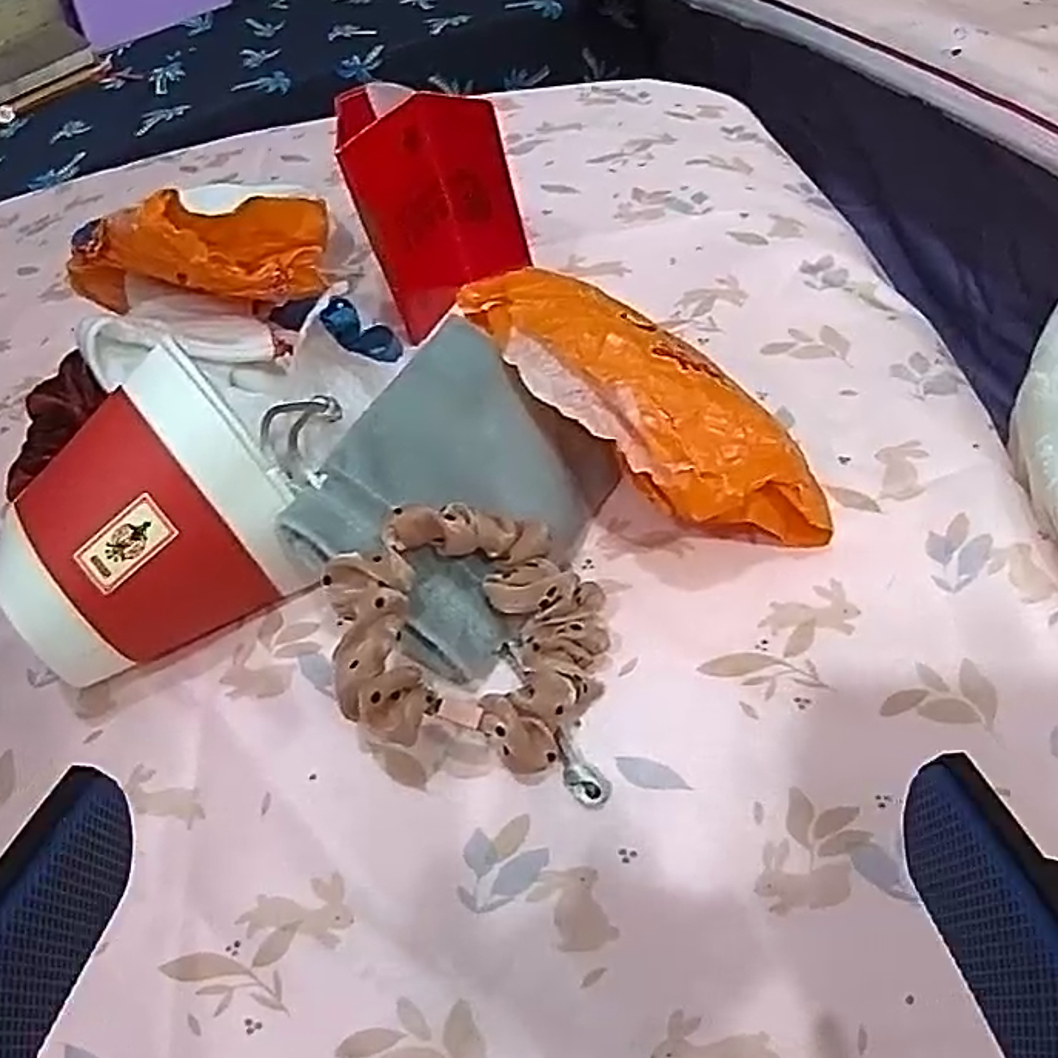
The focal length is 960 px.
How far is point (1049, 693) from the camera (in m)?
0.238
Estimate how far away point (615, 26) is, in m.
0.838
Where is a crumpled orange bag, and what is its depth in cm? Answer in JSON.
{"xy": [659, 427], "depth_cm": 26.8}
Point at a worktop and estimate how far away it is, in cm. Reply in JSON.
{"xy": [364, 1017], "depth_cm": 20.2}
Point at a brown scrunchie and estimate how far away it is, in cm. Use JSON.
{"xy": [464, 647], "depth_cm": 25.9}
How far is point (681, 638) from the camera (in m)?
0.271
